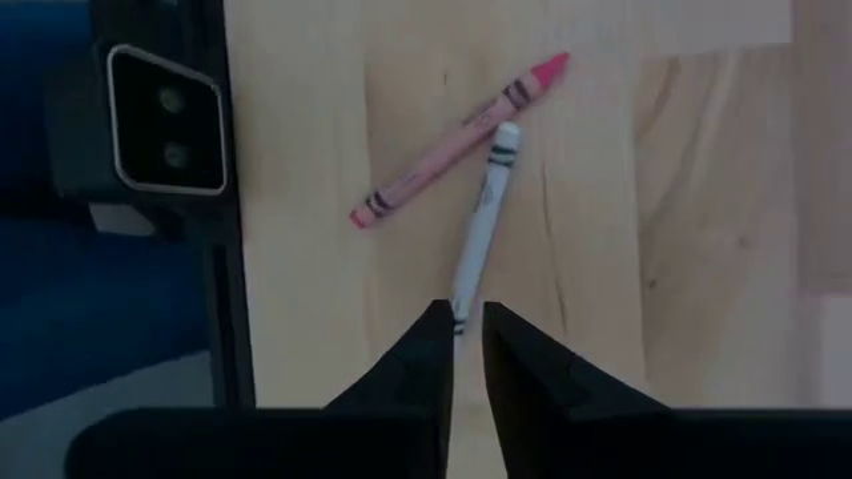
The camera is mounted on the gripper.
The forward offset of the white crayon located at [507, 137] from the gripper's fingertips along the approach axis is 55 millimeters.
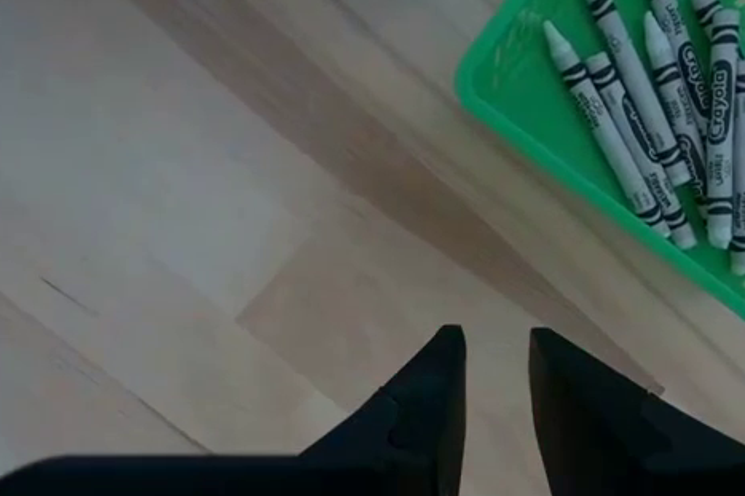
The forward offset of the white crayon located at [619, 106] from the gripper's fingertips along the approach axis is 104 millimeters.
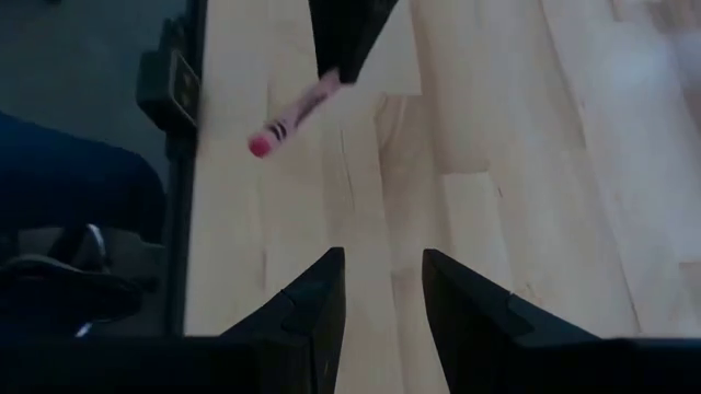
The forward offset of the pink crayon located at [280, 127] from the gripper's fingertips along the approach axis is 48 millimeters.
